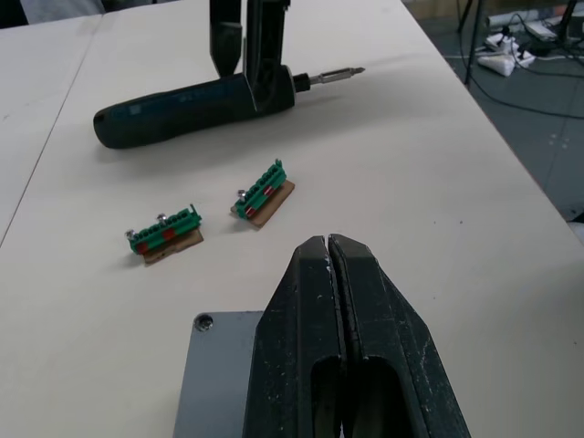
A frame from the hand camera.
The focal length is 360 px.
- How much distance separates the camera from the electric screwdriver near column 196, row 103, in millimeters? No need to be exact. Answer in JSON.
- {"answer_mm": 301}
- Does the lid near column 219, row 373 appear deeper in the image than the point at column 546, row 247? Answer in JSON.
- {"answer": false}
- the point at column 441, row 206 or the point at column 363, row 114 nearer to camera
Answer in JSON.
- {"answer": "point at column 441, row 206"}
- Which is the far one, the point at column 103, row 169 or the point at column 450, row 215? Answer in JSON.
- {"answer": "point at column 103, row 169"}
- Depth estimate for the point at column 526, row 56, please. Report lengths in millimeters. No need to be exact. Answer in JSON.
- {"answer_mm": 1377}
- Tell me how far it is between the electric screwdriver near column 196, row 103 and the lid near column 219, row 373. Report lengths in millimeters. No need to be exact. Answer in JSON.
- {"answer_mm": 231}
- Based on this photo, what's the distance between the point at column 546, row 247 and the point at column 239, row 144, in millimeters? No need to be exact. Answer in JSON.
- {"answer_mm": 232}
